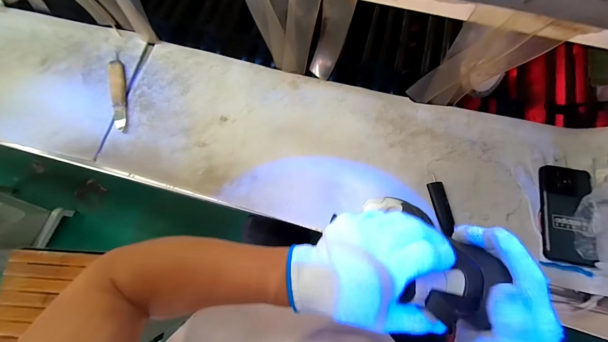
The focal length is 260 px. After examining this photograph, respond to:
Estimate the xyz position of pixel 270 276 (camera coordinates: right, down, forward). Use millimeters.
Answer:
(-36, 112, 270)

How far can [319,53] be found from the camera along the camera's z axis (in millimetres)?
513

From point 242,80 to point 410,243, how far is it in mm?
461

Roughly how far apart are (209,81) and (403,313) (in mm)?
532

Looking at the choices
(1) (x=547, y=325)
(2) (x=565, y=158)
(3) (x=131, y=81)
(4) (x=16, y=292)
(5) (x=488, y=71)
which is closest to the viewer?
(1) (x=547, y=325)

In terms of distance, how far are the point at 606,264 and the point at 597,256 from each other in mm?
17

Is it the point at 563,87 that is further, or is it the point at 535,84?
the point at 535,84

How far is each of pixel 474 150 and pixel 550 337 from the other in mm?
346

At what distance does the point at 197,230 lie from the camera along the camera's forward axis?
1.530 meters

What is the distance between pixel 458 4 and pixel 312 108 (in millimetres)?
272

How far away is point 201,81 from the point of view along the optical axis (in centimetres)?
54.5

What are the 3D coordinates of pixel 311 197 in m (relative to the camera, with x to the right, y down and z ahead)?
(0.014, 0.050, 0.470)

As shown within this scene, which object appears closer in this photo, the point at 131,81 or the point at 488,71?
the point at 488,71

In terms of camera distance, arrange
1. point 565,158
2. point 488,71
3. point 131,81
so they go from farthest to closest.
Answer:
point 131,81 > point 565,158 > point 488,71

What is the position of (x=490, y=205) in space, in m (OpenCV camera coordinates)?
(0.343, 0.063, 0.468)

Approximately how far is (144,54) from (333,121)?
0.457 m

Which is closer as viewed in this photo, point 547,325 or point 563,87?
point 547,325

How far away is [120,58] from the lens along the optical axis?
565 mm

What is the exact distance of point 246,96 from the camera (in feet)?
1.734

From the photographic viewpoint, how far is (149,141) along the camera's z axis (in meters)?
0.512

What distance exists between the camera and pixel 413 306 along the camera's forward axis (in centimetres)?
24.2

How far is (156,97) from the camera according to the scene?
53.8 centimetres

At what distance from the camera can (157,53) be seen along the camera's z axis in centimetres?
57.5
